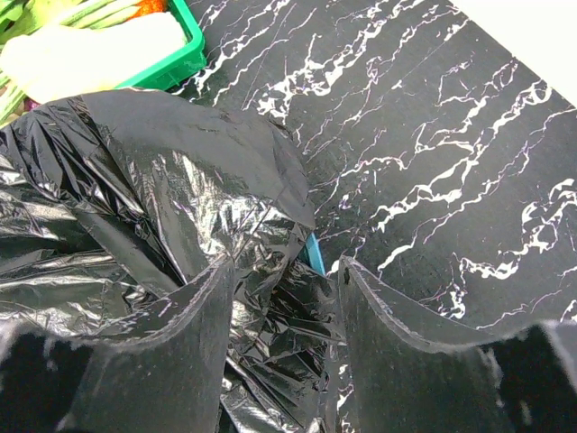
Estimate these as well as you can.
[INFO] pixel (514, 23) camera range: 451mm
[INFO] estimated depth of pixel (458, 164): 438mm
[INFO] estimated depth of pixel (204, 156): 172mm
